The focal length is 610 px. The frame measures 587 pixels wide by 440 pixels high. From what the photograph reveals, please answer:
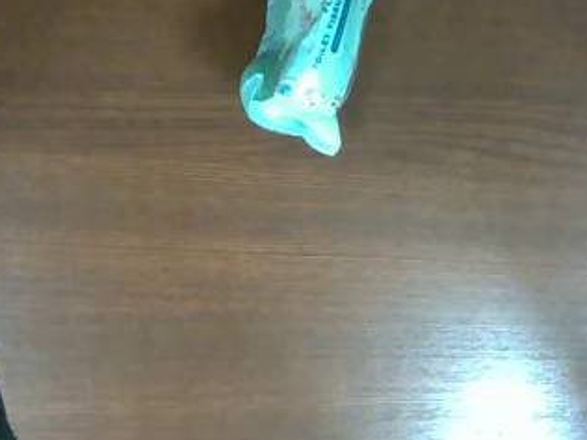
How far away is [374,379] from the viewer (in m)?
0.409

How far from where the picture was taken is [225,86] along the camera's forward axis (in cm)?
35.2

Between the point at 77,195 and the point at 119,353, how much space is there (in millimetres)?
103

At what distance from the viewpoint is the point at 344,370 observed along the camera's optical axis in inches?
15.94

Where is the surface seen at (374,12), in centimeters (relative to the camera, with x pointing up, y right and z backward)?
(12.4, 4.8, -35.1)

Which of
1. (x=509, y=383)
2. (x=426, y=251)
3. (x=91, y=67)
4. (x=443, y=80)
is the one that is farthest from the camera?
(x=509, y=383)

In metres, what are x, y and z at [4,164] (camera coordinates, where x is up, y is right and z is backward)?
(0.033, -0.167, -0.349)

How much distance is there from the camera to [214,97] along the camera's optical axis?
0.353m

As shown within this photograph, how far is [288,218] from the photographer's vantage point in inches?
14.79

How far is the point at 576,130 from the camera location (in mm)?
383

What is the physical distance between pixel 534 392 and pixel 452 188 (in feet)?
0.531

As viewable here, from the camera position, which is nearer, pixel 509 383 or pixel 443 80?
pixel 443 80

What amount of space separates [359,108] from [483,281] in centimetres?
14.3

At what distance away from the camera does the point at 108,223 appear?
36.4 cm

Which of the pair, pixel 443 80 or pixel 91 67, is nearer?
pixel 91 67

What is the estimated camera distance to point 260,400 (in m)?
0.403

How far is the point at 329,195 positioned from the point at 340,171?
0.017 m

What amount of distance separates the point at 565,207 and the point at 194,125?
24.6 cm

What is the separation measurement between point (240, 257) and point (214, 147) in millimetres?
70

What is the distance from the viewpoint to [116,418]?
15.55 inches

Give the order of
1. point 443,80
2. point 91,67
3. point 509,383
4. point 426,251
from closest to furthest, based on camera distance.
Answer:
point 91,67, point 443,80, point 426,251, point 509,383

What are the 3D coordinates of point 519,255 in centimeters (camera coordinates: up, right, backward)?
(-2.3, 15.0, -40.0)
